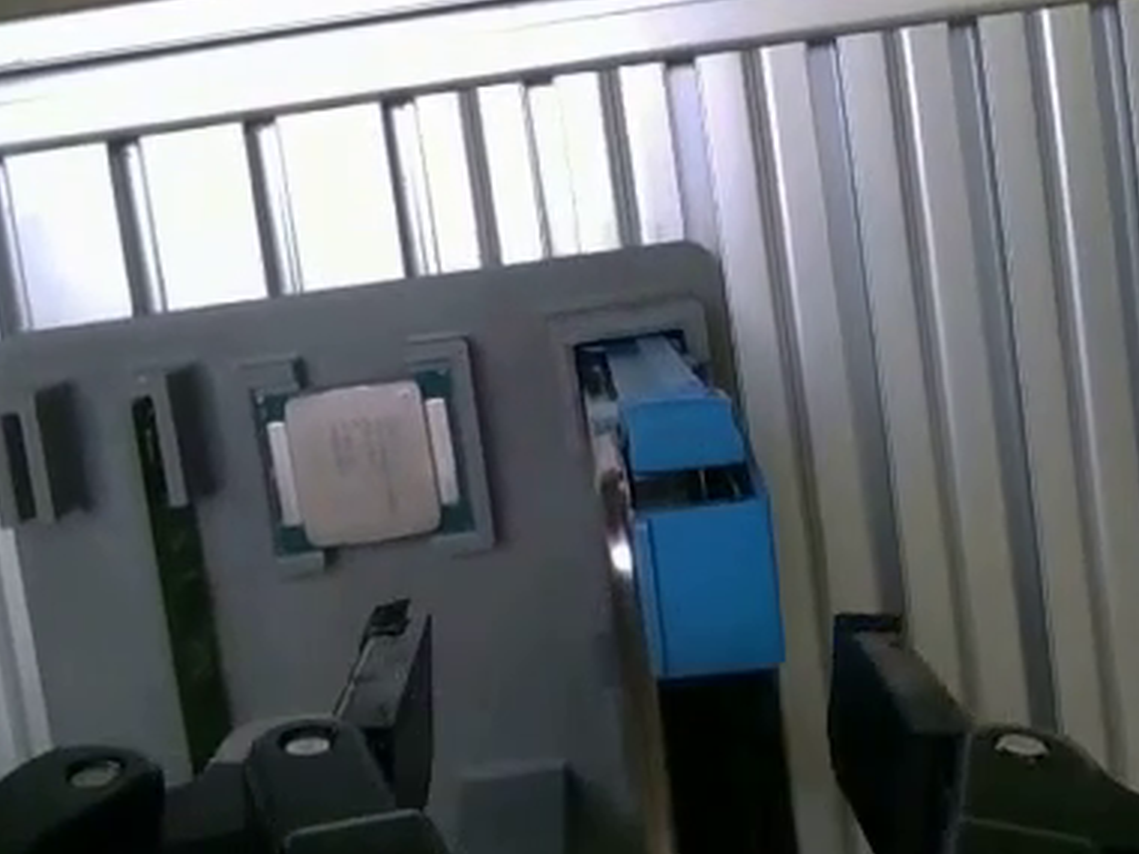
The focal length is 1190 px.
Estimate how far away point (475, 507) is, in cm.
32.4
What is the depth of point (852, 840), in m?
0.342
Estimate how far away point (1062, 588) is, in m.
0.338
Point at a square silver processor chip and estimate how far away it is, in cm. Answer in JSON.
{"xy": [364, 471], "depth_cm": 32.1}
